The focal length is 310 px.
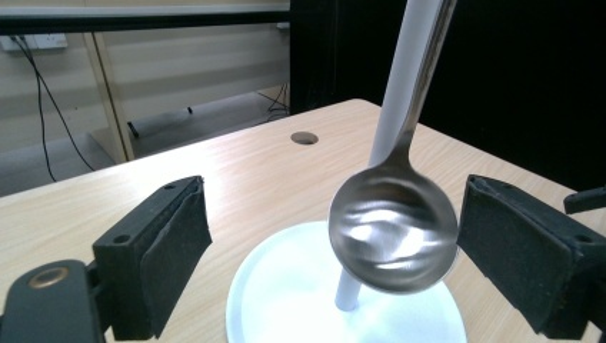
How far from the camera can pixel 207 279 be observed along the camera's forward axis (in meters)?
0.291

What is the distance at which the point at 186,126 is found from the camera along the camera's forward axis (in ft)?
5.873

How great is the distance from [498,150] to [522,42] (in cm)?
38.6

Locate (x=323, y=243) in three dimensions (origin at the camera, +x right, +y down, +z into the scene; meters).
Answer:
(0.023, 0.077, 0.328)

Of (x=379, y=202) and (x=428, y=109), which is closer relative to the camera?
(x=379, y=202)

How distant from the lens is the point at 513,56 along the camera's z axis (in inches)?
41.02

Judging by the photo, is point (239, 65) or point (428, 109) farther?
point (239, 65)

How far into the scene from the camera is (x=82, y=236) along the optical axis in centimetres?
31.8

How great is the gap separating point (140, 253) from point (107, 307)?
0.043 feet

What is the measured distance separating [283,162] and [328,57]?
1093mm

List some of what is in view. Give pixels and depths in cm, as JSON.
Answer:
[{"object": "white pole", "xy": [403, 79], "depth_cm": 15.3}, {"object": "bowl", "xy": [392, 230], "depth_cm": 16.2}]

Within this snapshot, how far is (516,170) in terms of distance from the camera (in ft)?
1.690

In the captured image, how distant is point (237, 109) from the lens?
6.752 ft

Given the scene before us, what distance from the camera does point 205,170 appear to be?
434mm

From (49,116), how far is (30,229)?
3.398 ft

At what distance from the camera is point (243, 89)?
1693 mm

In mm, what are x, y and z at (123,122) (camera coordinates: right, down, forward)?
(-750, -205, 1296)
